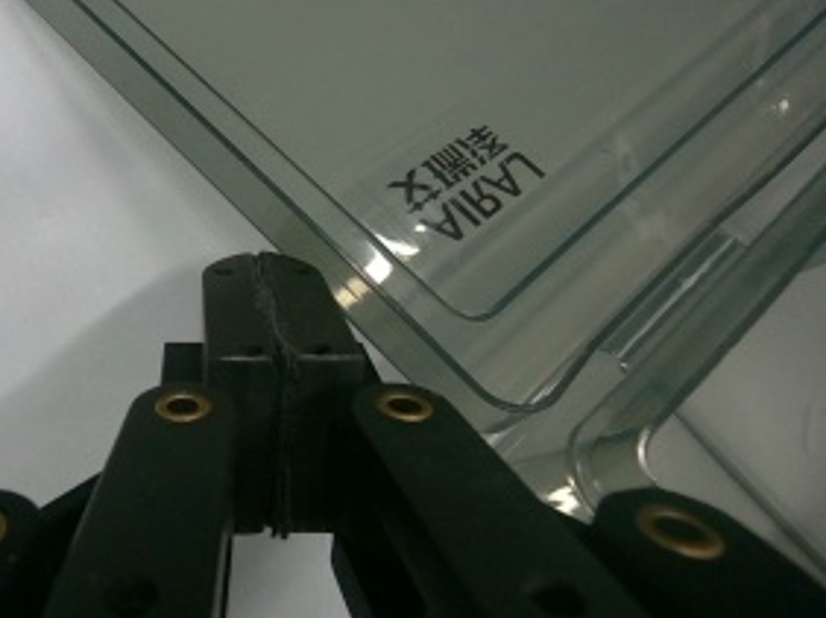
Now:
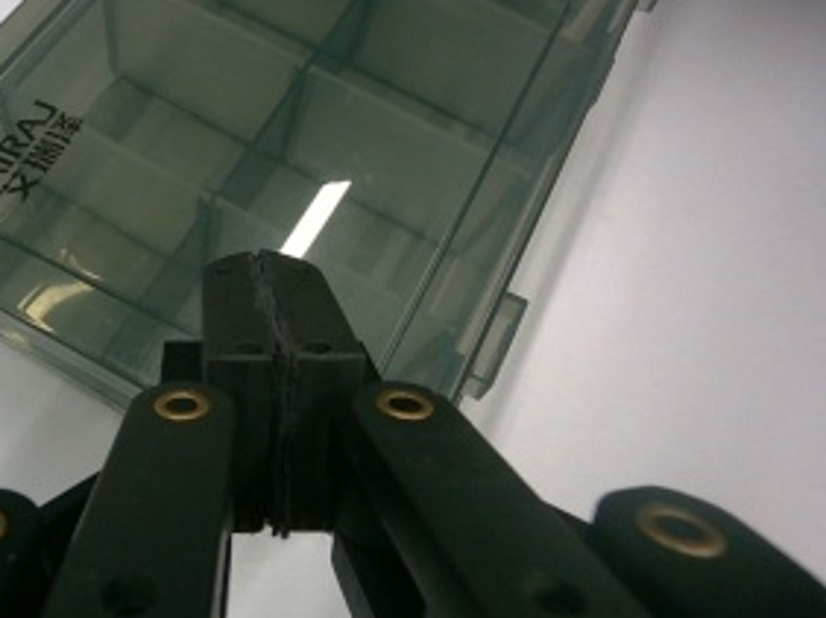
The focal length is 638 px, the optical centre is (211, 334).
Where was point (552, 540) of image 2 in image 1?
on the gripper
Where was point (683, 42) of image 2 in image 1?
out of view
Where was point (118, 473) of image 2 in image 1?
on the gripper
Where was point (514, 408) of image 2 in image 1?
out of view
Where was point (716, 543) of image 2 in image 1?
on the gripper
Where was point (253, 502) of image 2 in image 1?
on the gripper
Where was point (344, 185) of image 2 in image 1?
out of view
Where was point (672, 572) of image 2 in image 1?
on the gripper
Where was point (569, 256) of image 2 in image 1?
out of view
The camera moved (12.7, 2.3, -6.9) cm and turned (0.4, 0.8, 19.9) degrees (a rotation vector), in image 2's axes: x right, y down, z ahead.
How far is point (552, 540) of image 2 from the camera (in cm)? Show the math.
In image 1: it moves with the camera, so can't triangulate
Estimated depth ~ 5.7 cm
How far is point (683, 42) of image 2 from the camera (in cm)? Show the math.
In image 1: out of view, so can't triangulate
Estimated depth ~ 23.5 cm
